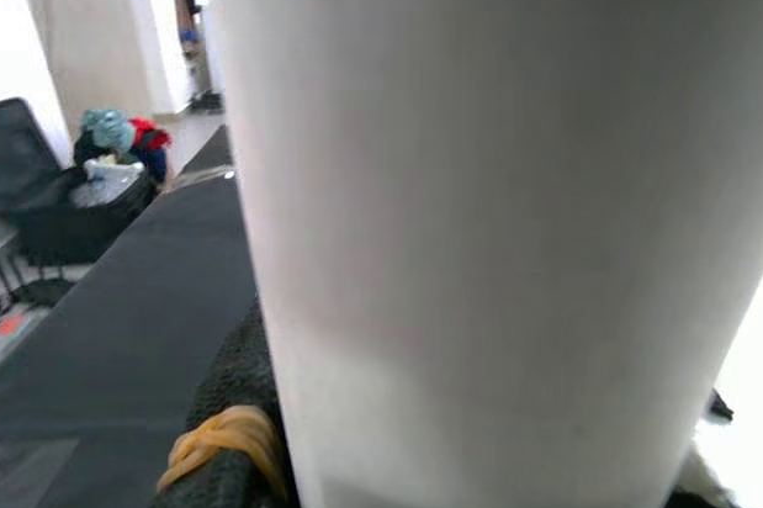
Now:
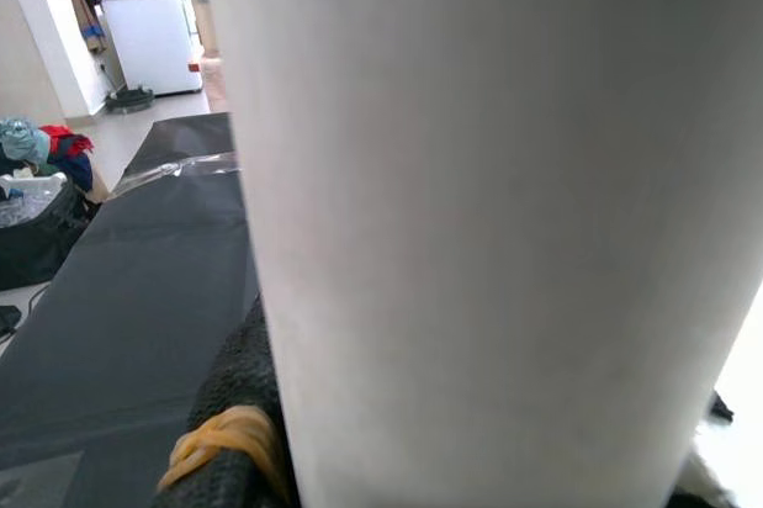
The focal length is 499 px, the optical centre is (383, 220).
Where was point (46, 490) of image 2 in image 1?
[37, 474]
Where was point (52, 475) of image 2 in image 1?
[46, 459]
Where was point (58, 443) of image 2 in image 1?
[60, 427]
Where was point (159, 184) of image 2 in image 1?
[211, 184]
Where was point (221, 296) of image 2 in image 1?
[245, 303]
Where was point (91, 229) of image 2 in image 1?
[139, 222]
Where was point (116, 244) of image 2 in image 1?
[159, 237]
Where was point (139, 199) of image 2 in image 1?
[190, 196]
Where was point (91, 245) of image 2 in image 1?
[136, 235]
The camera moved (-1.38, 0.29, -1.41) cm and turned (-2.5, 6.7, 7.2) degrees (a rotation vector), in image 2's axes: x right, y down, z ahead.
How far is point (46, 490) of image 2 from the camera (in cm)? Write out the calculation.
In image 1: (37, 474)
Lens distortion: small
Without the rotation = (37, 474) rotated by (2.5, -6.7, -7.2) degrees = (-10, 516)
Shift in x = -10 - 46 = -56 px
Pixels from centre = -10 - 383 = -393 px
Depth = (focal length * move right - pixels from centre * move ahead) / shift = (499 * (-1.38) - (-393) * (-1.41)) / (-56) = (-688.62 - 554.13) / (-56) = -1242.75 / (-56) = 22.2 cm
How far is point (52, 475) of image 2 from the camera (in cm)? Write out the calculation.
In image 1: (46, 459)
Lens distortion: small
Without the rotation = (46, 459) rotated by (2.5, -6.7, -7.2) degrees = (-2, 499)
Shift in x = -2 - 52 = -54 px
Pixels from centre = -2 - 383 = -385 px
Depth = (focal length * move right - pixels from centre * move ahead) / shift = (499 * (-1.38) - (-385) * (-1.41)) / (-54) = (-688.62 - 542.85) / (-54) = -1231.47 / (-54) = 22.8 cm
